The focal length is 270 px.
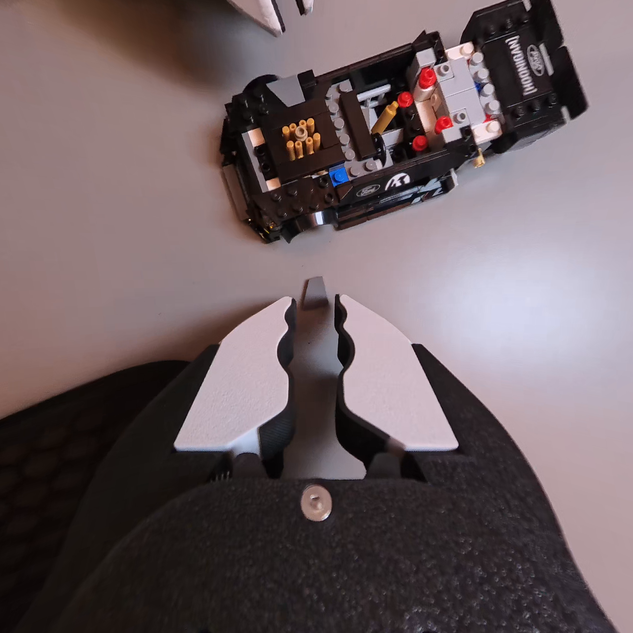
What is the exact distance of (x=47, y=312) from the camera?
154 mm

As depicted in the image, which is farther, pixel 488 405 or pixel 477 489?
pixel 488 405

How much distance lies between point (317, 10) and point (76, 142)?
0.16m

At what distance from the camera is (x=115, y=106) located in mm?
154

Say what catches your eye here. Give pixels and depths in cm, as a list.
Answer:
- half-built black car (394, 137): 14.4 cm
- counter (513, 308): 15.2 cm

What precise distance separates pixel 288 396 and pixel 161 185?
0.15 meters

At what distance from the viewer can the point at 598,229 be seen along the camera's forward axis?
0.15 m

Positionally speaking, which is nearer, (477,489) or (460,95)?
(477,489)

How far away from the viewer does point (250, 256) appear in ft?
0.50

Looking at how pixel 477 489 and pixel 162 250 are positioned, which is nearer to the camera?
pixel 477 489

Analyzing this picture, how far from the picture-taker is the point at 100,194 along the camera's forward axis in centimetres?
15.4

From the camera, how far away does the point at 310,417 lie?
0.15m

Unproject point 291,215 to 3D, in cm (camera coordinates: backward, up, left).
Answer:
(-12.7, 4.8, 1.2)

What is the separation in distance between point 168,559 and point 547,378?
19.0 centimetres

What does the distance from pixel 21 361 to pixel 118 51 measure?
7.39 inches

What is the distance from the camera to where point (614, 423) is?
151mm

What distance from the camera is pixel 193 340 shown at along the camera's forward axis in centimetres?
15.3

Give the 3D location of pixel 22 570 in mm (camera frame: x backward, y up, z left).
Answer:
(-134, -128, 148)
